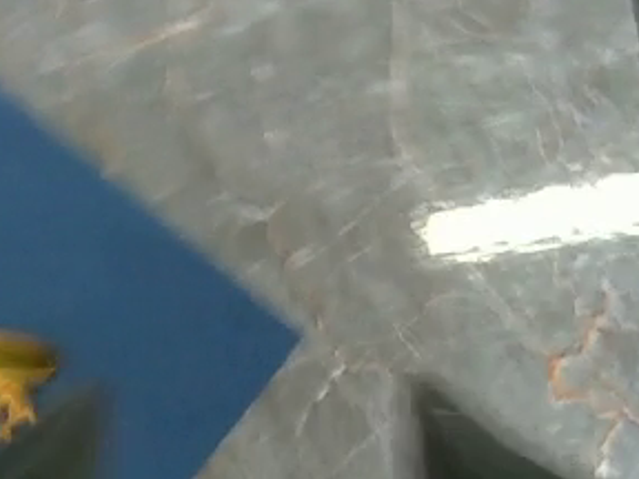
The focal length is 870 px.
From the viewpoint of this photo, the spot at (21, 236) is 278 mm away.
Along the camera's viewing axis, the spot at (220, 174) is 273 mm out.
The spot at (460, 167) has a depth from the camera of 264 mm.
The picture puts the spot at (493, 103) at a depth of 266 mm.
